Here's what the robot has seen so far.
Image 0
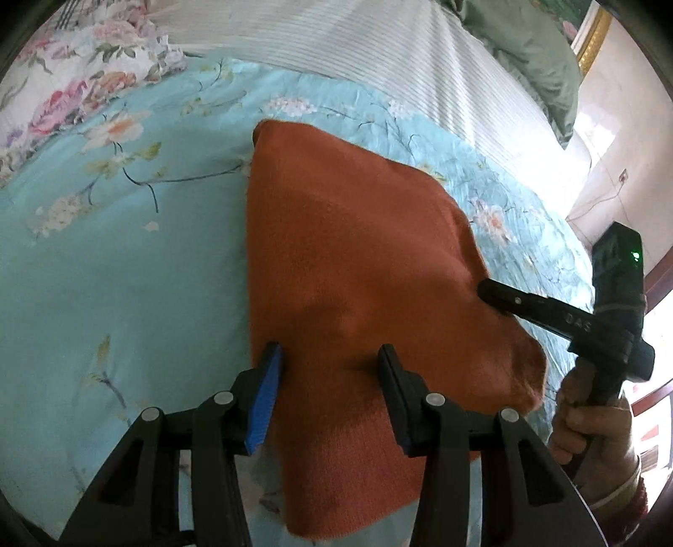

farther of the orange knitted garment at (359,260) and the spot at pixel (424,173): spot at pixel (424,173)
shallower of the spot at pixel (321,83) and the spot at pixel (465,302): spot at pixel (465,302)
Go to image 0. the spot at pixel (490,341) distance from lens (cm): 16.4
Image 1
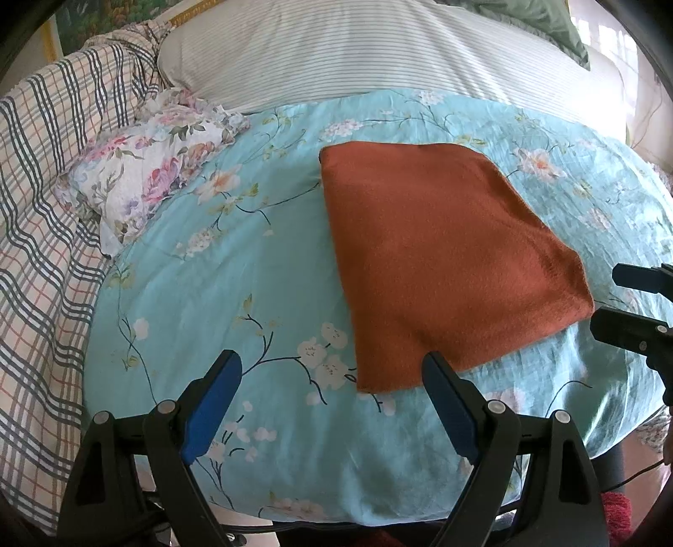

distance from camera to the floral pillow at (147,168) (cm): 36.4
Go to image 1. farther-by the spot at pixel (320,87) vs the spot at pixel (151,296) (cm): 20.4
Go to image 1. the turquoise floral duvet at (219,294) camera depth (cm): 25.7
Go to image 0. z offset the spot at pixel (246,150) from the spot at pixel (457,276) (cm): 4.4
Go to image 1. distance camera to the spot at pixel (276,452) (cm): 15.8
